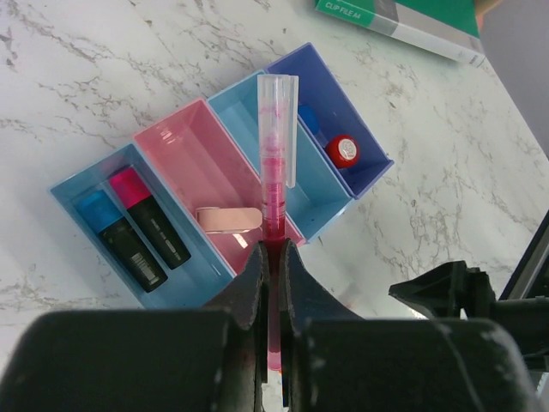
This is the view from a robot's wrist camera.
Out of the spot at (533, 302) and the spot at (395, 263), which one is the farther away? Reply in plain English.
Answer:
My answer is the spot at (395, 263).
Which has the lower depth value, the spot at (195, 136) or the spot at (310, 307)? Reply in plain English.
Answer:
That would be the spot at (310, 307).
Order the spot at (32, 384) and the spot at (460, 233) by distance to the camera: which is closest? Reply in plain English.
Answer:
Closer: the spot at (32, 384)
how far away is the spot at (195, 136) from the spot at (395, 263)
I need it in centimeters. Roughly is fine. Reply in plain English.
Answer:
About 31 cm.
How far back from the lens is the spot at (202, 160) (centimeters)? Roughly is fine. Reply in plain English.
Answer:
Somewhere near 37 cm.
In the actual world, the spot at (202, 160) is how far from the spot at (460, 233) (centimeters)? Roughly is fine. Reply in plain English.
Answer:
41 cm or so.
